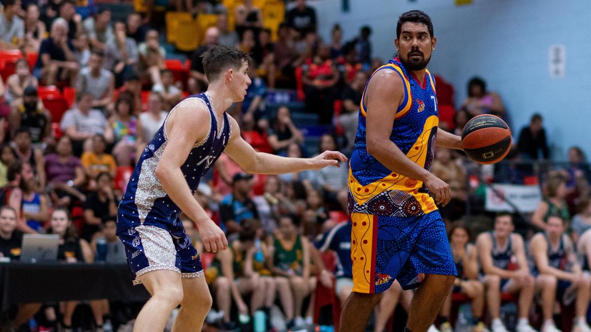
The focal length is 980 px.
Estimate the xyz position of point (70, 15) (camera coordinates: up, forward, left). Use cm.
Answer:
(233, 1509, 349)

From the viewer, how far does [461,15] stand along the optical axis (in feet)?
57.0

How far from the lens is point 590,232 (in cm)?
1239

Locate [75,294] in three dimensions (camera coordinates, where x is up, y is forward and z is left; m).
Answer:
(-1.28, 9.72, 2.19)

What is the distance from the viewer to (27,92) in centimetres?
1241

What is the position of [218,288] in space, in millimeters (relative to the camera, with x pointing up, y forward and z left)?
(-1415, 11298, 894)

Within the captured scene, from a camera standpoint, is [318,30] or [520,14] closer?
[520,14]

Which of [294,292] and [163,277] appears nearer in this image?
[163,277]

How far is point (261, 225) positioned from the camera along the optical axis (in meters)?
12.5

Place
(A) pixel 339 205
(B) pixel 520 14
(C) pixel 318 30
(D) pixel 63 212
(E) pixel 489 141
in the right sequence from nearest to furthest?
1. (E) pixel 489 141
2. (D) pixel 63 212
3. (A) pixel 339 205
4. (B) pixel 520 14
5. (C) pixel 318 30

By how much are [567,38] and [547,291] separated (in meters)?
5.49

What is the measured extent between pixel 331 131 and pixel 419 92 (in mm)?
10637

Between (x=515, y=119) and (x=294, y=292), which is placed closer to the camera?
(x=294, y=292)

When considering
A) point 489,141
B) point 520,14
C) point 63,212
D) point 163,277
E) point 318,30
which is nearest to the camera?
point 163,277

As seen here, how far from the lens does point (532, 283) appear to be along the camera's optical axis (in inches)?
461

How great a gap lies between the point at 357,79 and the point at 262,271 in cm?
539

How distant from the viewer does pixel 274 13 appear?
63.0 feet

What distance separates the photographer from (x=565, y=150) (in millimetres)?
15798

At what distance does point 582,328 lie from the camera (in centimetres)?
1185

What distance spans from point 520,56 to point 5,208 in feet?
31.6

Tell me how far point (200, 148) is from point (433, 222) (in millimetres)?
1373

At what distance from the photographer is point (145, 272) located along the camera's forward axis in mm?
4610

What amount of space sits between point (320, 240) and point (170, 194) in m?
6.84
